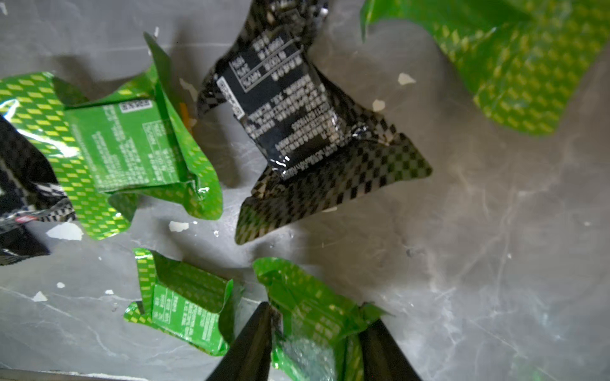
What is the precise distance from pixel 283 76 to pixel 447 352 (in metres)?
0.158

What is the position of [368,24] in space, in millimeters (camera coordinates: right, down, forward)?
(21, -55, 75)

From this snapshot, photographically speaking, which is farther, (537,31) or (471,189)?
(471,189)

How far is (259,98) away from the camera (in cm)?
7.4

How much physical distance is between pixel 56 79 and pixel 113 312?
138mm

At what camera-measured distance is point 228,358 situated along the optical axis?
0.206 ft

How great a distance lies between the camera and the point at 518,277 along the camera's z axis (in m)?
0.102

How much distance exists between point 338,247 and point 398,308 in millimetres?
47

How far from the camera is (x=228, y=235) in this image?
0.378 feet

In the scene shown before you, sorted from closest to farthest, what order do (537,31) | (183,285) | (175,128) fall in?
1. (537,31)
2. (175,128)
3. (183,285)

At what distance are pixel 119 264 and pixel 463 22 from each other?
20.0 cm

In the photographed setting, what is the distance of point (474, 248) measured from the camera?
0.100 meters

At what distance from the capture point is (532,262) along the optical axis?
0.099m

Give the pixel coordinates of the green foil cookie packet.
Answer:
(298, 290)

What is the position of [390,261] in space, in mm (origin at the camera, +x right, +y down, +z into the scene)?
(41, 33, 108)

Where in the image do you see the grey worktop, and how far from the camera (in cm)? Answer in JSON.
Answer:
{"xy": [495, 247], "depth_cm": 9.9}

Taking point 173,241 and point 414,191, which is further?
point 173,241

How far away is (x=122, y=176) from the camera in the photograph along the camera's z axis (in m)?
0.091

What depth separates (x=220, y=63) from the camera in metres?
0.074
